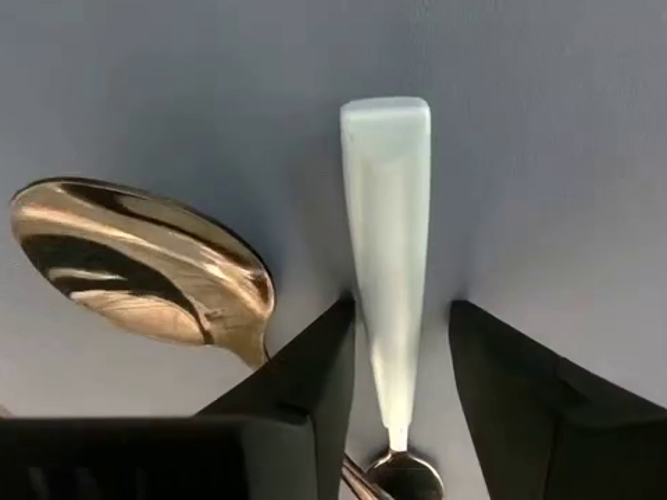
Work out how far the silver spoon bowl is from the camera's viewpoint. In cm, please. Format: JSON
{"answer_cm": 8.9}
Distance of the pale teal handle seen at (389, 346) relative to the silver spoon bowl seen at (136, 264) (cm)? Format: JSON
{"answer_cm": 5.6}
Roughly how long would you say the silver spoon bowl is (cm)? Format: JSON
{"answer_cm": 5.1}
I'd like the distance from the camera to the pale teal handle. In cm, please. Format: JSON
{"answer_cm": 10.4}
